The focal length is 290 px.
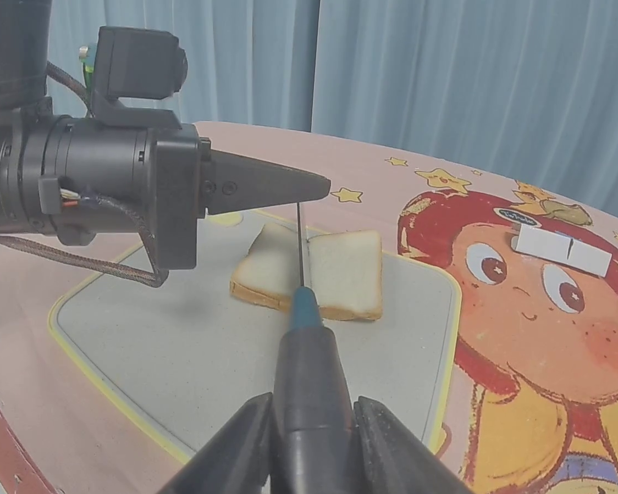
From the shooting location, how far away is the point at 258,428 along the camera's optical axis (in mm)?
72

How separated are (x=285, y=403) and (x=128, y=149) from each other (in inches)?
4.40

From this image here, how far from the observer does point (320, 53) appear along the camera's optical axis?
0.824m

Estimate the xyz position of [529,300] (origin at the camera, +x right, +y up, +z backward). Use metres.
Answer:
(0.183, -0.044, -0.198)

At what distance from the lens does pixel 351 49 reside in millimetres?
818

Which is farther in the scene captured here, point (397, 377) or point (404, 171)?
point (404, 171)

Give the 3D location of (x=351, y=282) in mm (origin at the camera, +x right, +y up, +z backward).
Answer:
(28, -23, -187)

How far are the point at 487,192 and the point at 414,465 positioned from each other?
41.2 cm

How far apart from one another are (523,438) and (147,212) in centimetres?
21.8

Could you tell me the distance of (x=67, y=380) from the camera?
0.424 feet

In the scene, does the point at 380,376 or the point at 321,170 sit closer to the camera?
the point at 380,376

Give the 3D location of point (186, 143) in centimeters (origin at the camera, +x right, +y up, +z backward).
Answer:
(-4.2, 3.5, -9.0)

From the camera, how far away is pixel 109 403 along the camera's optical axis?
12.4 centimetres

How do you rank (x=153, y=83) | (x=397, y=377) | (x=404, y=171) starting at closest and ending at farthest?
(x=153, y=83) < (x=397, y=377) < (x=404, y=171)

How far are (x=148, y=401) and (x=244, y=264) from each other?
10.6cm

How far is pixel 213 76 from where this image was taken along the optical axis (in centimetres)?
106.8

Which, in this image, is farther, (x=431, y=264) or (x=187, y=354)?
(x=431, y=264)

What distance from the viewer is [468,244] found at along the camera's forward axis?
256mm

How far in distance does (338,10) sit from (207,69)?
1.998ft

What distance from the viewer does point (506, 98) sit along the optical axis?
0.706 m

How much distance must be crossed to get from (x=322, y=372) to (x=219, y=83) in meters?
1.285

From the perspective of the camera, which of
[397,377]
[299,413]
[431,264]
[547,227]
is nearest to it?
[299,413]

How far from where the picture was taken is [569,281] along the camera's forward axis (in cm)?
21.6
